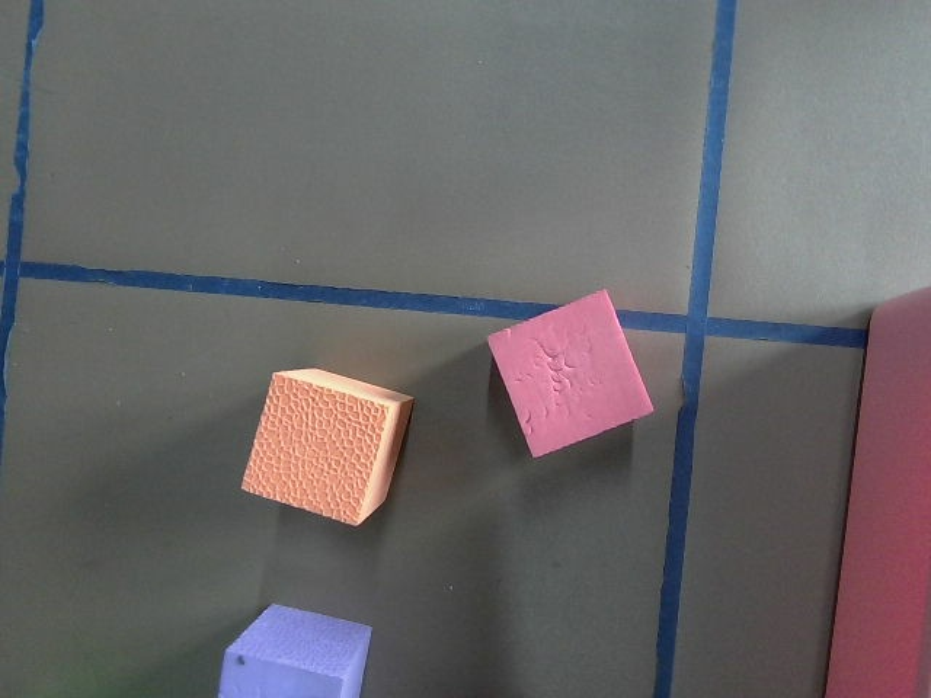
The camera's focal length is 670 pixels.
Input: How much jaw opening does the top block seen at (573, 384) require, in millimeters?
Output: 58 millimeters.
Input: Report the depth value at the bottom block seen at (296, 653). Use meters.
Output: 0.336 meters.
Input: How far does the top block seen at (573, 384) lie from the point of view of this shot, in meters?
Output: 0.311 meters.
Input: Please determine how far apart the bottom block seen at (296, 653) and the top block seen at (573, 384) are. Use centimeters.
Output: 19.3 centimeters.
